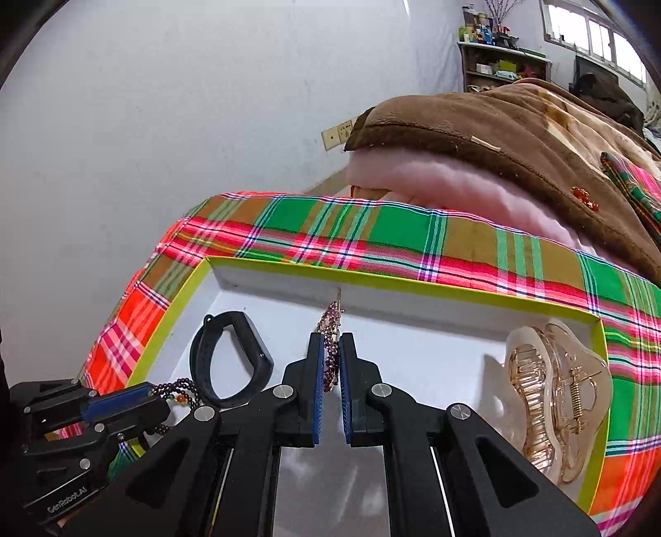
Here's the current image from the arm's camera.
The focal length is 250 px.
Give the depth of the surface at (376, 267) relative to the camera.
0.181 m

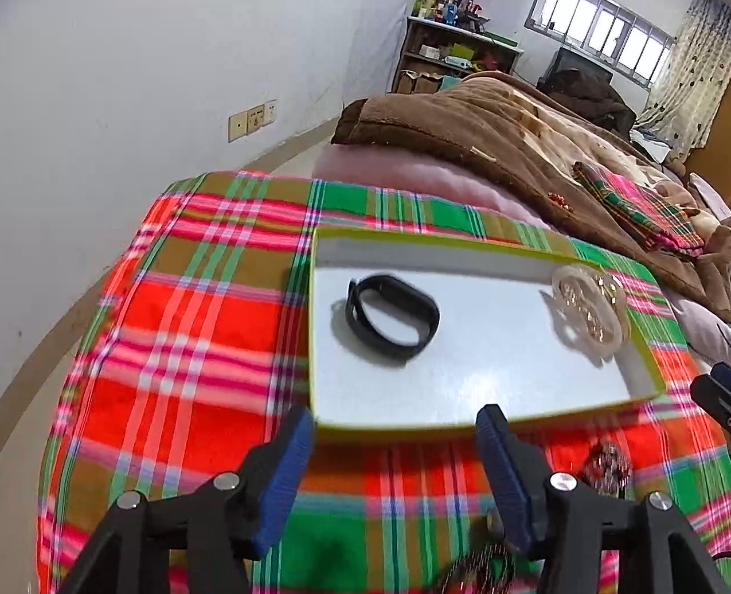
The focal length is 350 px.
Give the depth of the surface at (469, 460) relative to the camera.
0.185 m

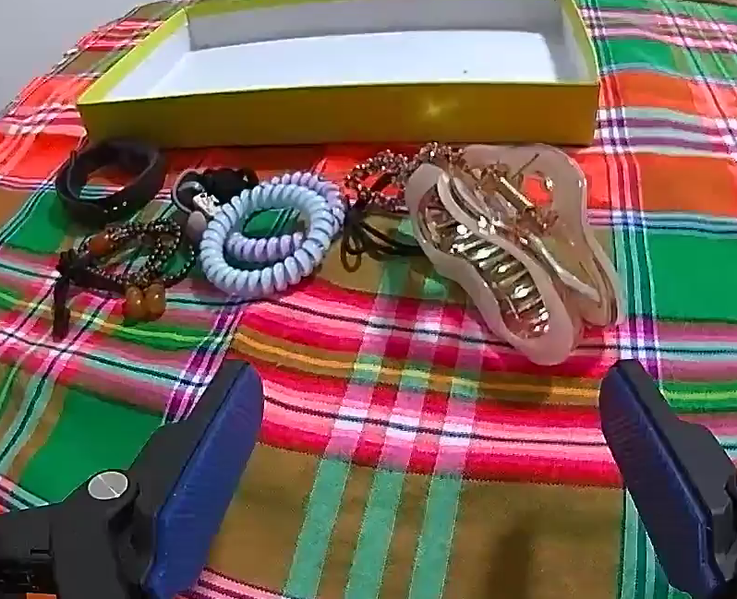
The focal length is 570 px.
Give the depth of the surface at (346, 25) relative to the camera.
0.366 m

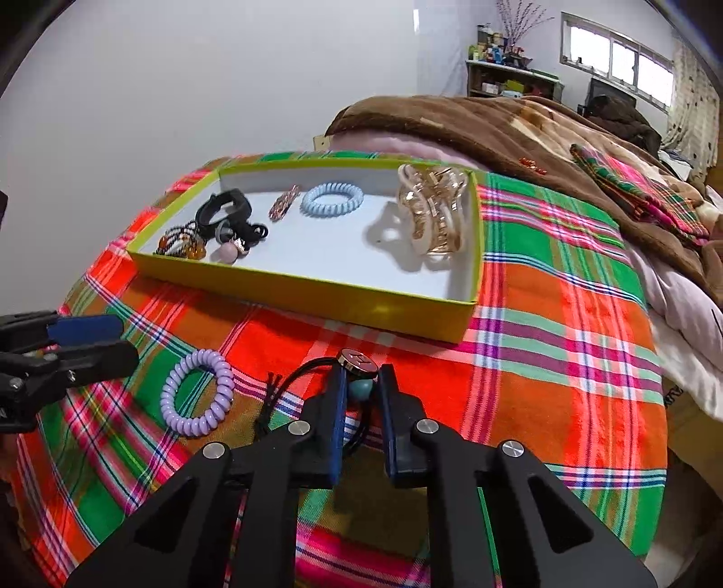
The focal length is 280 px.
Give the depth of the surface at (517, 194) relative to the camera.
0.234 m

